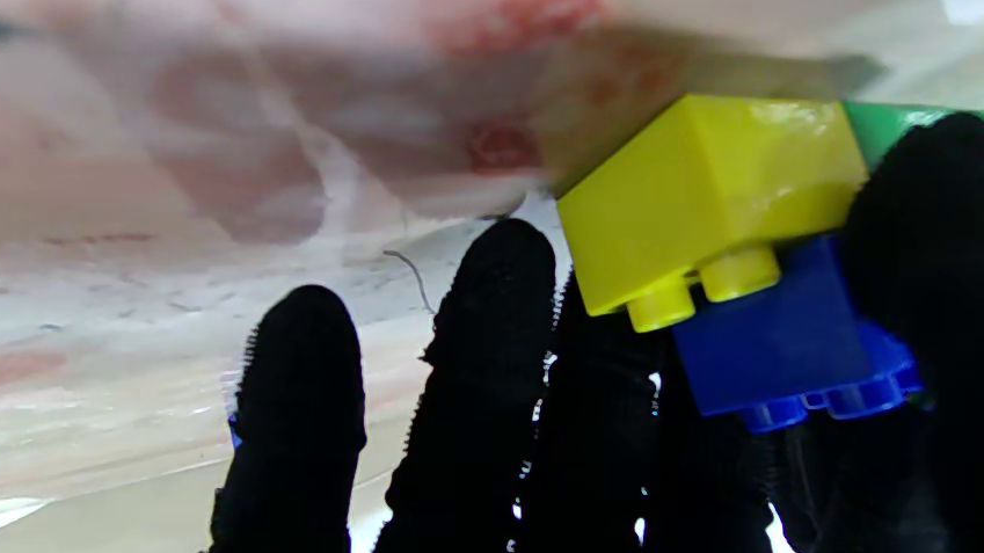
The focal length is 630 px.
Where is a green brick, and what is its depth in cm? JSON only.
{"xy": [873, 118], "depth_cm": 9.4}
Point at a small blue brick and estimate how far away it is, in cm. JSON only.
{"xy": [785, 359], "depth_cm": 8.5}
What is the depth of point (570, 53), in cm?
6.2
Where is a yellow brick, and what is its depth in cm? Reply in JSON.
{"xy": [734, 180], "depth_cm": 7.7}
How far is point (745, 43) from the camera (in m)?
0.069
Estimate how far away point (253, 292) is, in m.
0.104
